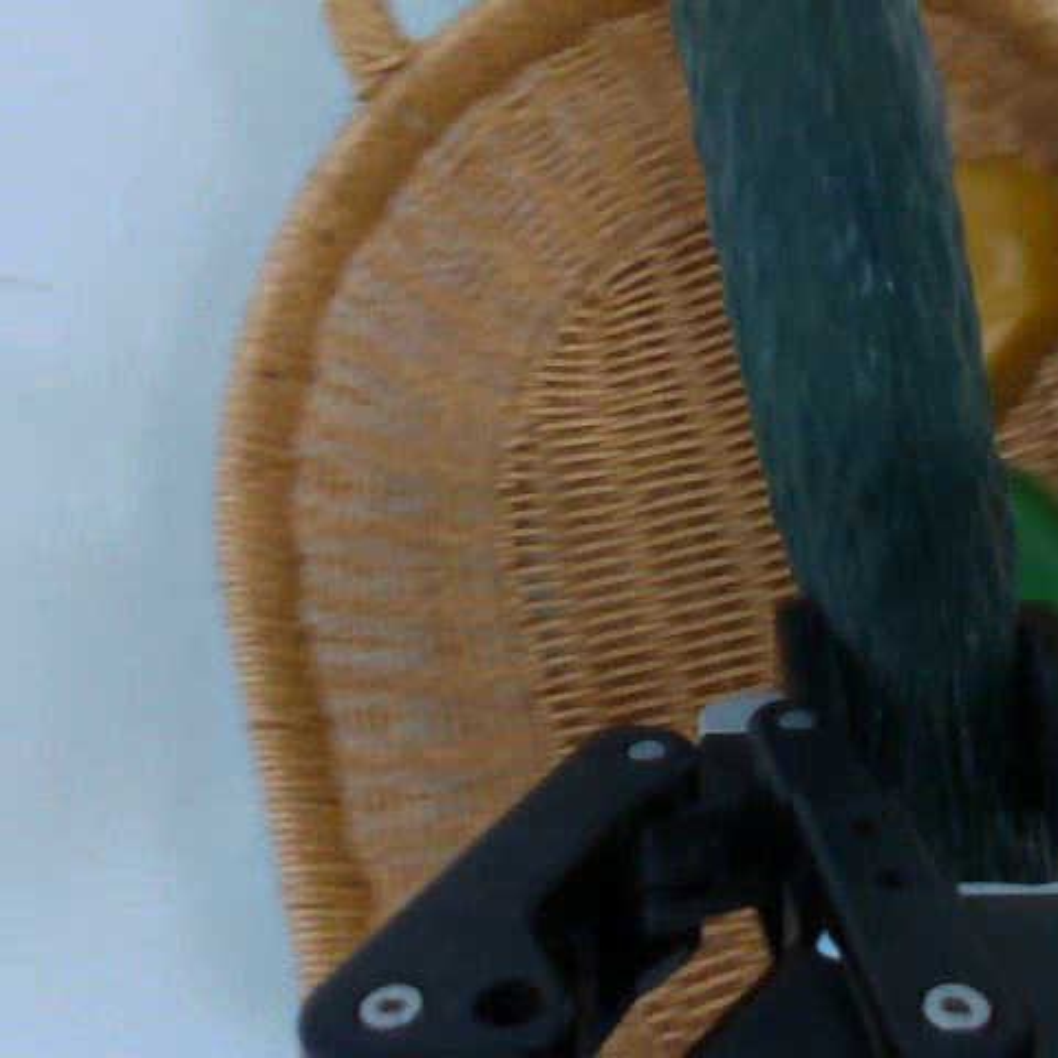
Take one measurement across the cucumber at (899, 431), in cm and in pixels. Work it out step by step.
True size ≈ 3.1 cm
Edge pixels: (760, 457), (990, 415)
Size in pixels = √((990 − 760)² + (457 − 415)²) = 234 px
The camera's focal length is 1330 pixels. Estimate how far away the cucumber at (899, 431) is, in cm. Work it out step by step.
Distance = focal length × true size / size in pixels = 1330 × 3.1 / 234 = 17.6 cm
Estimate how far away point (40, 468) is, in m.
0.428
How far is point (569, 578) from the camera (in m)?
0.367
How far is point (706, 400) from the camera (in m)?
0.357
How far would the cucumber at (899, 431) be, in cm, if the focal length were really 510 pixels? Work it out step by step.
Distance = focal length × true size / size in pixels = 510 × 3.1 / 234 = 6.8 cm
